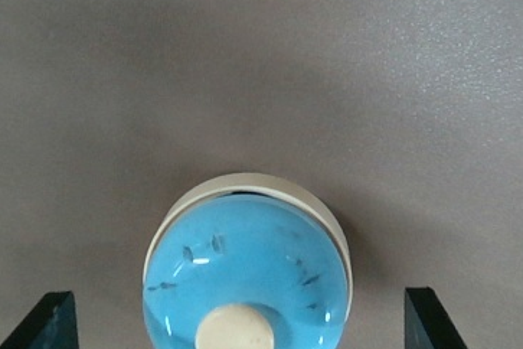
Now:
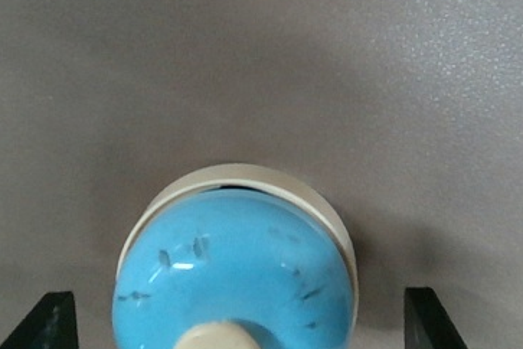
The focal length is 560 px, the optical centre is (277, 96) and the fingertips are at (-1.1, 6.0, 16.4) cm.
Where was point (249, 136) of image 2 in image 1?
[254, 146]
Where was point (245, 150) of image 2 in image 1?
[251, 158]
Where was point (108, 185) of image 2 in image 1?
[130, 184]
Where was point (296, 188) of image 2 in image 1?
[296, 192]
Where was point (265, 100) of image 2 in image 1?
[268, 116]
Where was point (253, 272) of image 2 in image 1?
[262, 264]
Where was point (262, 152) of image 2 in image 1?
[266, 160]
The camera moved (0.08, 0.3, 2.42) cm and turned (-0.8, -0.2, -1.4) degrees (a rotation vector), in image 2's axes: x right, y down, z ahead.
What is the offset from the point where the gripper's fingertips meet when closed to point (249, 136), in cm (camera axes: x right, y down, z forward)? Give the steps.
Match in image 1: (254, 146)
Lens distortion: small
Corrected for the turn = (254, 146) rotated by (0.8, 0.2, 1.4) degrees = (255, 138)
Shift in x = 255 - 249 = 6 px, too small to triangulate
Estimated depth: about 14.8 cm
Right of the camera = (x - centre x) * depth / focal length = (249 - 277) * 14.8 / 560 = -0.7 cm
Down from the camera = (y - centre y) * depth / focal length = (136 - 96) * 14.8 / 560 = 1.1 cm
Offset = (right, down, depth) - fingertips = (-0.7, 1.1, 14.8) - (-1.1, 6.0, 16.4) = (0.4, -4.9, -1.6) cm
Between the fingers? no
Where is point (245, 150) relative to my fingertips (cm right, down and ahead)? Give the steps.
Match in image 1: (251, 158)
Lens distortion: small
Corrected for the turn = (251, 158) rotated by (0.8, 0.2, 1.4) degrees = (252, 149)
Shift in x = 252 - 245 = 7 px, too small to triangulate
Estimated depth: about 14.8 cm
Right of the camera = (x - centre x) * depth / focal length = (245 - 277) * 14.8 / 560 = -0.8 cm
Down from the camera = (y - centre y) * depth / focal length = (150 - 96) * 14.8 / 560 = 1.4 cm
Offset = (right, down, depth) - fingertips = (-0.8, 1.4, 14.8) - (-1.1, 6.0, 16.4) = (0.3, -4.6, -1.6) cm
Between the fingers? no
